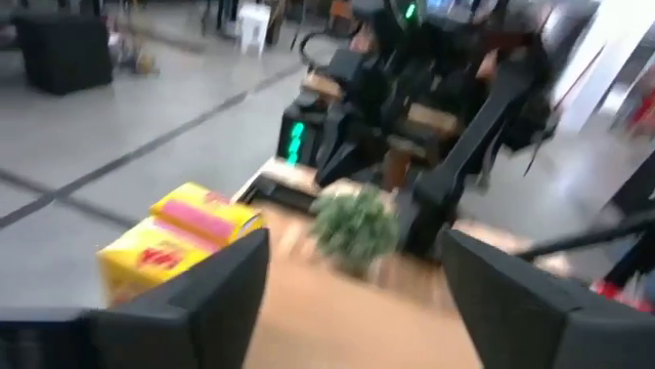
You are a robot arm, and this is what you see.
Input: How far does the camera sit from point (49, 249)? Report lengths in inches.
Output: 57.1 inches
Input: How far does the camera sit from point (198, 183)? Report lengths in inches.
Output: 81.9 inches
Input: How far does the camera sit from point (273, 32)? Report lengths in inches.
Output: 209.3 inches
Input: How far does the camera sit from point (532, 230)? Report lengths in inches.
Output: 97.3 inches
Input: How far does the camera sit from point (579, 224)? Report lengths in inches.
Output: 106.4 inches
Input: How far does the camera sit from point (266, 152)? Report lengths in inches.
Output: 103.7 inches
